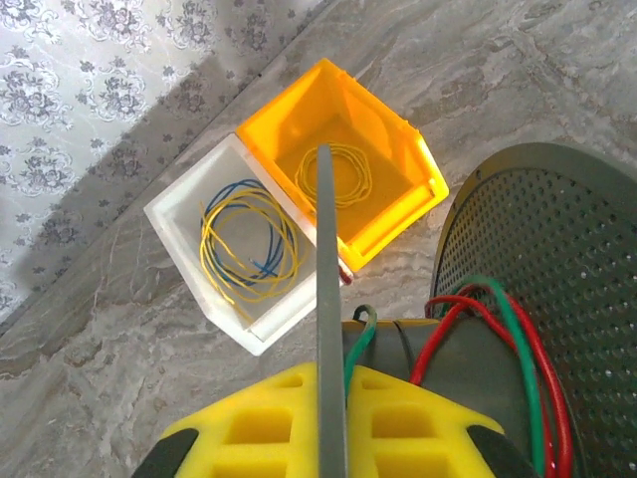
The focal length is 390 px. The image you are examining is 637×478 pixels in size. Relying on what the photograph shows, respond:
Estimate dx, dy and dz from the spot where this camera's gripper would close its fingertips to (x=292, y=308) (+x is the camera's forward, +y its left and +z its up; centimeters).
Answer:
(26.9, 3.0, -2.8)

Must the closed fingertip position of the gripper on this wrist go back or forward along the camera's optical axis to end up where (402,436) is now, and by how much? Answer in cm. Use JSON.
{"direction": "back", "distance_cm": 2.1}

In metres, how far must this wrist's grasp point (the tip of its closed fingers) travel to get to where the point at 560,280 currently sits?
0.069

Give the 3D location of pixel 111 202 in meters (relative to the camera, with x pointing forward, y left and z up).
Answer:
(0.505, 0.275, 0.048)

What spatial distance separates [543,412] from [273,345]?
0.317 m

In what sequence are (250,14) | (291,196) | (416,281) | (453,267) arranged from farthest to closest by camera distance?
(250,14) > (416,281) > (291,196) > (453,267)

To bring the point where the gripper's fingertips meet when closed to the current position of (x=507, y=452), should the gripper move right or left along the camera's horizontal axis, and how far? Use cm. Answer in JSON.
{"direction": "right", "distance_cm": 2.6}

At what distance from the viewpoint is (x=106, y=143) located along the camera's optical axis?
1.479 feet

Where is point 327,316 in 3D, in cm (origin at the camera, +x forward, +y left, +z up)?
(6.2, -0.1, -1.2)

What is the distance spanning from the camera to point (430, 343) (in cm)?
12.2

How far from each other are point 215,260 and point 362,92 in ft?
0.724

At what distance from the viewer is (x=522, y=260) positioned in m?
0.125

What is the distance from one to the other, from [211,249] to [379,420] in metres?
0.357

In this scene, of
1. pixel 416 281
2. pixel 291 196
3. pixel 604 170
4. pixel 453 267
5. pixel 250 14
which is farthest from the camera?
pixel 250 14

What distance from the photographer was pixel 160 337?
433 millimetres

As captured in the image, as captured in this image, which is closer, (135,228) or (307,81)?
(307,81)

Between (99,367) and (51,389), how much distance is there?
66mm

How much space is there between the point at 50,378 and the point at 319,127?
0.431m

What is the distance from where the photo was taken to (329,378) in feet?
0.188

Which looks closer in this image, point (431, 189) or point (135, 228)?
point (431, 189)

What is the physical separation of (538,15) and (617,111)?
0.479 feet

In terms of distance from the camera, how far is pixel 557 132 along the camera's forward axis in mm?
389

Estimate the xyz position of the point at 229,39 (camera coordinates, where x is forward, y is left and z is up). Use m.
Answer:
(0.477, 0.116, 0.246)

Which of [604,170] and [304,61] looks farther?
[304,61]

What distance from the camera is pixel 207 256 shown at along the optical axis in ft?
1.290

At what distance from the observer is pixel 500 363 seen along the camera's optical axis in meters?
0.115

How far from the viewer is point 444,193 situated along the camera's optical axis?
0.368 meters
